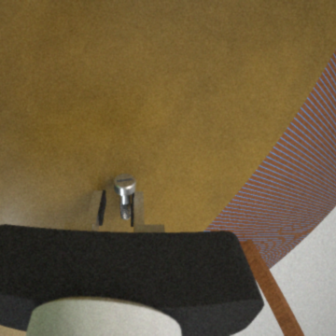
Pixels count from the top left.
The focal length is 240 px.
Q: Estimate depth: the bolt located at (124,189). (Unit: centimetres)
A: Roughly 15.0 centimetres.
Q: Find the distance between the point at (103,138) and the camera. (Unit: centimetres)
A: Roughly 13.9 centimetres.
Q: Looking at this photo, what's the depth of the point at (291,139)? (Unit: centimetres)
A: Roughly 172.3 centimetres.
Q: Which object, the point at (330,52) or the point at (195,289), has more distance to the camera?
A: The point at (330,52).
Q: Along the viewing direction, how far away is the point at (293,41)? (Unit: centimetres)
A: Roughly 13.7 centimetres.
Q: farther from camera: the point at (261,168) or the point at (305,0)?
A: The point at (261,168).
